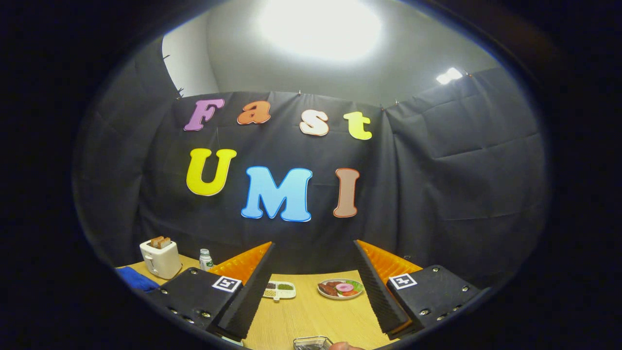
Is the small divided tray at (279, 290) set back farther from the camera than the small bottle at (205, 259)? (yes/no)

Yes

Range to the point at (312, 194)?

765 mm

Taking the point at (222, 196) as the reference, how far behind it is the point at (259, 94) in depth?

113 mm

Checking: how far is the point at (399, 220) from my camera right now?

780 mm

What distance separates the point at (197, 113) from the camera?

664 mm

does the point at (325, 128) sit further than 700 mm away from the lens
(yes/no)

Yes

camera to the point at (355, 202) distance pls

816 mm

